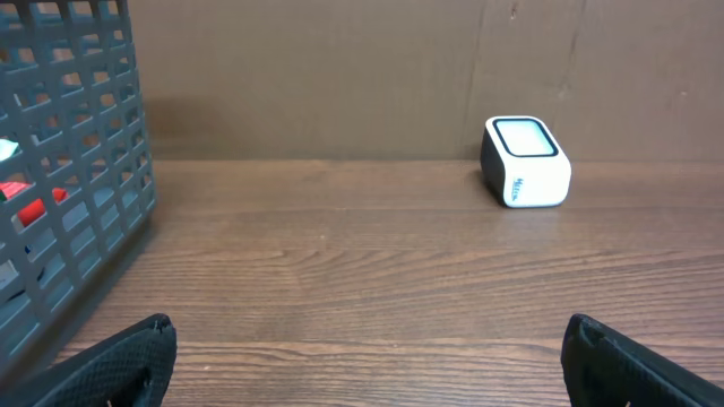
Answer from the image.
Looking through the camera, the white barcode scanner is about 17.9 inches away.
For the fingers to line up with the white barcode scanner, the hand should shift 7.9 inches to the right.
